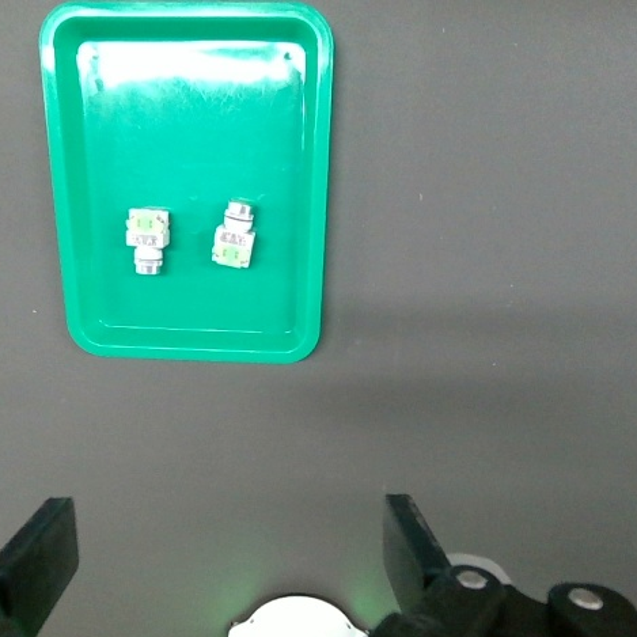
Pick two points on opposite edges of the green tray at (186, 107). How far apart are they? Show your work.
Actual size ≈ 26.2 cm
Edges: (53, 182), (326, 182)
Size in the image = 326 - 53 = 273 px
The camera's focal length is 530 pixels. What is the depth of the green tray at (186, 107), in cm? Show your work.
Depth = focal length × actual size / size in the image = 530 × 26.2 / 273 = 50.9 cm
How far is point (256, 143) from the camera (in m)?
0.510
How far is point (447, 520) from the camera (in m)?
0.631
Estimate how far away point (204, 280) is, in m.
0.557
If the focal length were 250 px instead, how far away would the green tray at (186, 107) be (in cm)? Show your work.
Depth = focal length × actual size / size in the image = 250 × 26.2 / 273 = 24.0 cm
